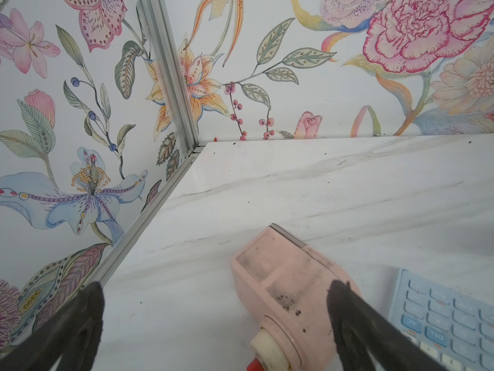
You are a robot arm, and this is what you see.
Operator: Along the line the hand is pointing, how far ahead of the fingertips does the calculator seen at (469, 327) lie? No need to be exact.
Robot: Roughly 1 in.
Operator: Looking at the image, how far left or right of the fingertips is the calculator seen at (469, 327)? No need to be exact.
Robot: Right by 7 in.
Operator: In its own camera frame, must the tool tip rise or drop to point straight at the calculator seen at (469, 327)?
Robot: Down.
